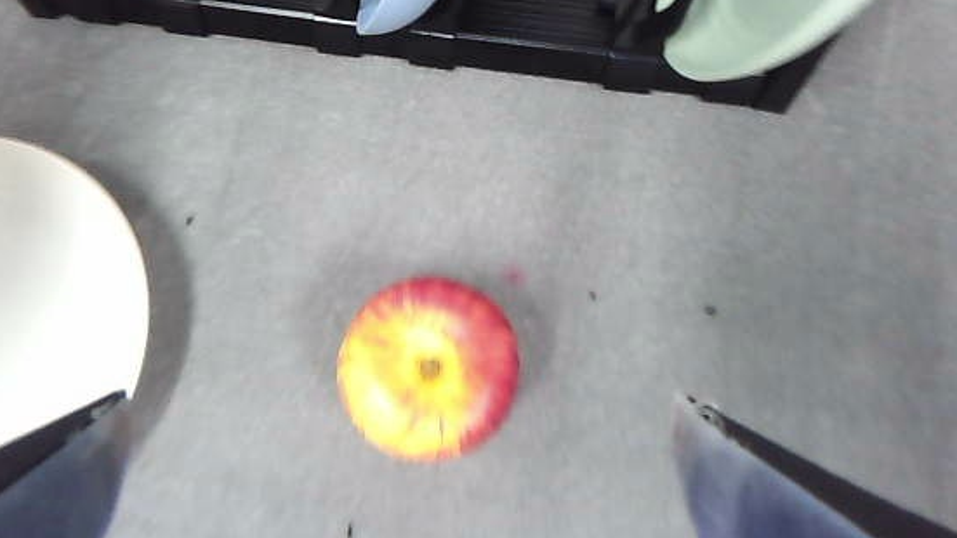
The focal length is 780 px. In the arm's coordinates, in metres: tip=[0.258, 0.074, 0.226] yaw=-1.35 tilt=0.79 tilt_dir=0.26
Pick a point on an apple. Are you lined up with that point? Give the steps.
Apple: pixel (428, 360)
Going straight down, the gripper lands at: (436, 529)
Error right in the picture ~ -0.002 m
Error up in the picture ~ 0.054 m
Picture right, in the arm's axes = (cos(yaw), sin(yaw)) = (cos(-1.35), sin(-1.35)) = (0.219, -0.976)
Picture up, in the arm's axes = (-sin(yaw), cos(yaw)) = (0.976, 0.219)
Move = error right * picture right + error up * picture up = -0.002 * (0.219, -0.976) + 0.054 * (0.976, 0.219) = (0.052, 0.014) m
Goal = tip + move = (0.258, 0.074) + (0.052, 0.014) = (0.310, 0.088) m
Distance to move = sqrt(0.052**2 + 0.014**2) = 0.054 m
Lined up (within 0.02 m)? 0.054 >= 0.02, so no
